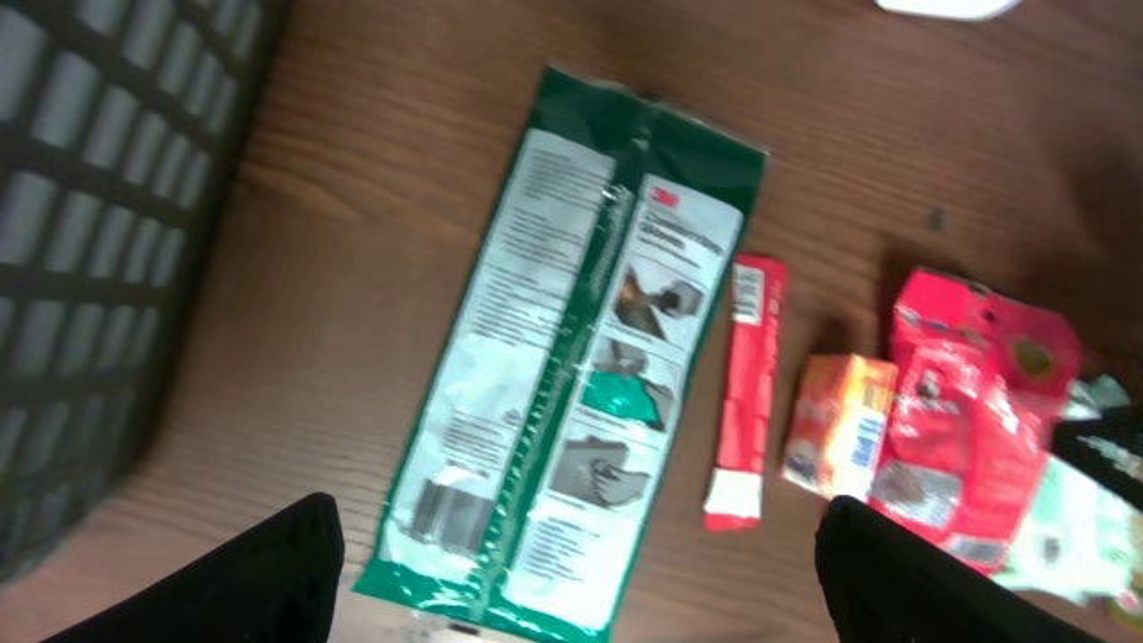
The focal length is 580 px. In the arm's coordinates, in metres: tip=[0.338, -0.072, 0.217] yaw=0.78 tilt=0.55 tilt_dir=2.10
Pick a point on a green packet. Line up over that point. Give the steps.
Green packet: pixel (533, 461)
Going straight down, the gripper lands at: (512, 413)
Offset right in the image ~ 0.011 m
Offset up in the image ~ -0.025 m
Image right, in the arm's axes = (cos(yaw), sin(yaw)) = (cos(0.78), sin(0.78)) = (0.711, 0.703)
Image up, in the arm's axes = (-sin(yaw), cos(yaw)) = (-0.703, 0.711)
Move = offset right * image right + offset up * image up = 0.011 * (0.711, 0.703) + (-0.025) * (-0.703, 0.711) = (0.025, -0.010) m
New position = tip + move = (0.338, -0.072) + (0.025, -0.010) = (0.363, -0.082) m
Length of the move = sqrt(0.025**2 + (-0.010)**2) = 0.027 m
Lined up to begin with (within 0.02 m)? 0.027 >= 0.02, so no
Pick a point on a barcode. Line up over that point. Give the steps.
Barcode: pixel (450, 515)
Going straight down, the gripper lands at: (512, 413)
Offset right in the image ~ -0.032 m
Offset up in the image ~ -0.052 m
Image right, in the arm's axes = (cos(yaw), sin(yaw)) = (cos(0.78), sin(0.78)) = (0.711, 0.703)
Image up, in the arm's axes = (-sin(yaw), cos(yaw)) = (-0.703, 0.711)
Move = offset right * image right + offset up * image up = -0.032 * (0.711, 0.703) + (-0.052) * (-0.703, 0.711) = (0.014, -0.059) m
New position = tip + move = (0.338, -0.072) + (0.014, -0.059) = (0.352, -0.131) m
Length of the move = sqrt(0.014**2 + (-0.059)**2) = 0.061 m
Lined up to begin with (within 0.02 m)? 0.061 >= 0.02, so no
